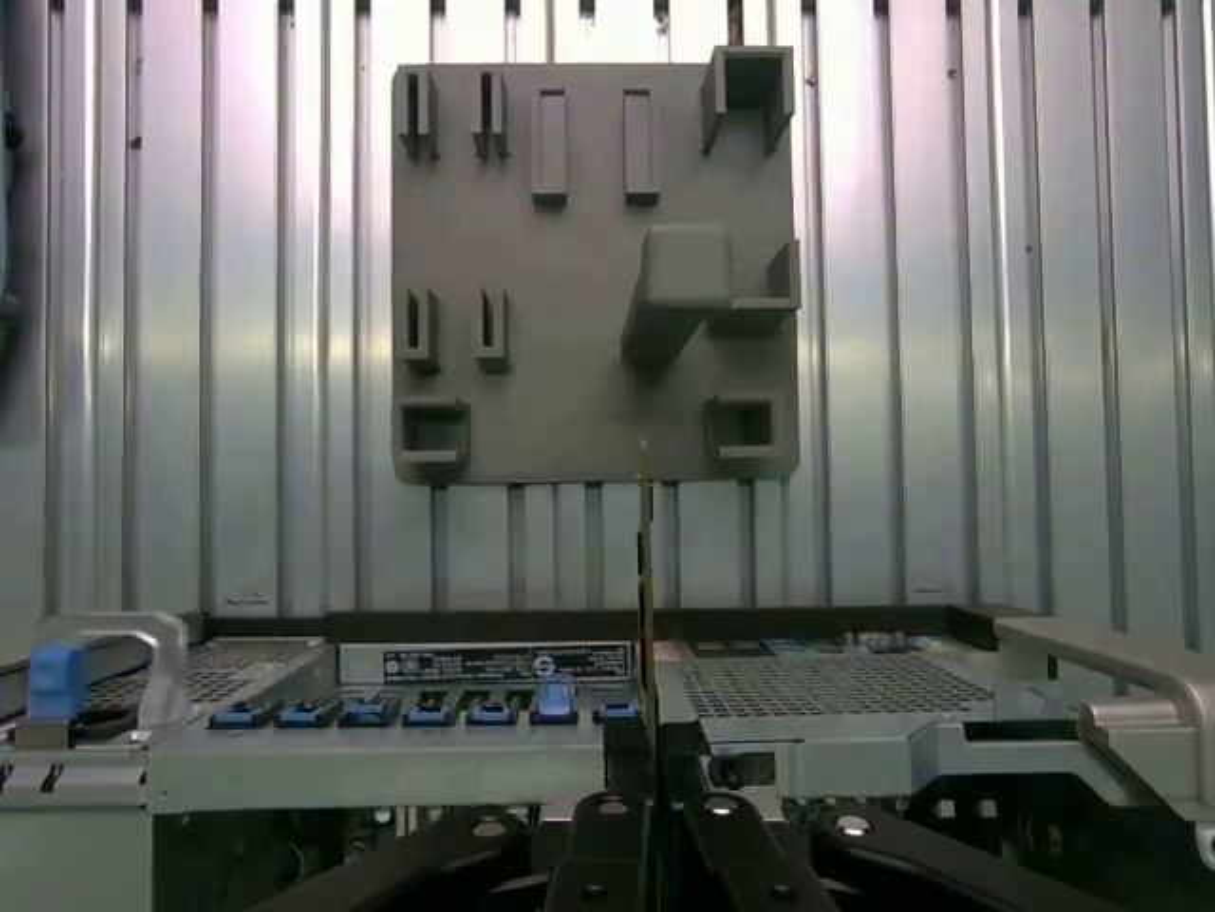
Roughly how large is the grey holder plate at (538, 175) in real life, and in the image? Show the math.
Actual size ≈ 21.5 cm
Opposite edges: (595, 67), (595, 479)
Size in pixels = 479 - 67 = 412 px
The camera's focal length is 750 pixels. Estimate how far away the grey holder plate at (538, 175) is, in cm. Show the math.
Depth = focal length * actual size / size in pixels = 750 * 21.5 / 412 = 39.1 cm
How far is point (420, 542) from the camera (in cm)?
38.7
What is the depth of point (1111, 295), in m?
0.402
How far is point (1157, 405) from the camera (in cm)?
40.0
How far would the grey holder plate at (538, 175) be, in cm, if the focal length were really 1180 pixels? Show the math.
Depth = focal length * actual size / size in pixels = 1180 * 21.5 / 412 = 61.6 cm
